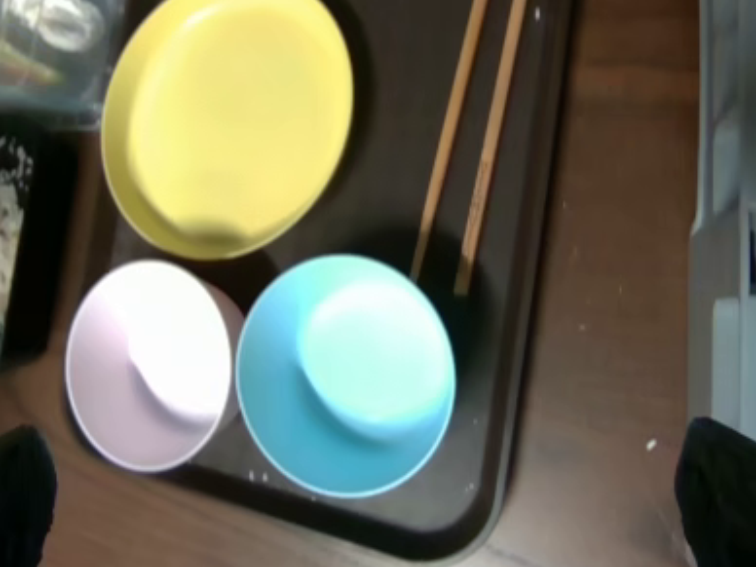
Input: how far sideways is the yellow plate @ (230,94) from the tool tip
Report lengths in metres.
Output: left by 0.082 metres
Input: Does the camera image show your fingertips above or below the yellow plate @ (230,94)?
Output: below
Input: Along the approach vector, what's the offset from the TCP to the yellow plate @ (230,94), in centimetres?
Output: around 34.4 centimetres
